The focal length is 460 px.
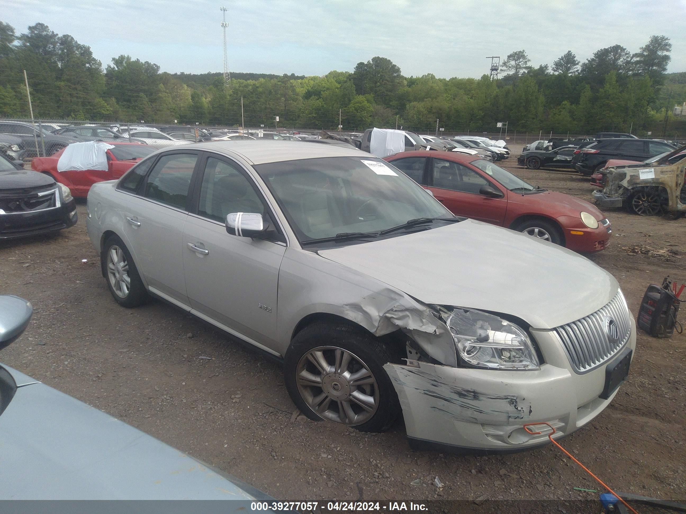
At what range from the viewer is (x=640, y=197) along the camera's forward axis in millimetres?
11062

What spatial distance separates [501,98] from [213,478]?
86.4 m

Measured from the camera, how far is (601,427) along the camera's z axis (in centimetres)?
297

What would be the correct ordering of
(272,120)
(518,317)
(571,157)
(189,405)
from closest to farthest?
(518,317) < (189,405) < (571,157) < (272,120)

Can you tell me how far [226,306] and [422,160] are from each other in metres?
5.23

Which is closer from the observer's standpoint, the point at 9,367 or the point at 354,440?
the point at 9,367

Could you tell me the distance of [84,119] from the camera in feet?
141

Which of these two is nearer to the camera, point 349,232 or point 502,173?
point 349,232

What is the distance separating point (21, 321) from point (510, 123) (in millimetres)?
84542

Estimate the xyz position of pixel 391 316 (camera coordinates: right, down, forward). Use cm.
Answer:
(25, 31, 240)

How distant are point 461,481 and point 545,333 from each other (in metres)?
0.93

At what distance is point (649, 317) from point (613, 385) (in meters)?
2.22

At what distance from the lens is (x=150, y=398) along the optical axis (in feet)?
10.6

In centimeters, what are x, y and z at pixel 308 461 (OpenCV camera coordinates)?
(-20, 116, 261)

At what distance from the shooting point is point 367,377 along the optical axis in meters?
2.61

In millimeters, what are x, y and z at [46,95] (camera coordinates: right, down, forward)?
(-26485, -14490, 41281)

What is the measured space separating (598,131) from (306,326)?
3010 inches

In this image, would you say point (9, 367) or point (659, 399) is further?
point (659, 399)

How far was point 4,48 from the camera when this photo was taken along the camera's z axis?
145 feet

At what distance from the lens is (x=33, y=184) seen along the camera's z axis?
23.0 ft

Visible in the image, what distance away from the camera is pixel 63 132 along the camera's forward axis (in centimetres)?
2127

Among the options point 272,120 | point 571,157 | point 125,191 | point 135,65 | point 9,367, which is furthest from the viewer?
point 135,65

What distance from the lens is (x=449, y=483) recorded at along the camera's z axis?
2484 millimetres
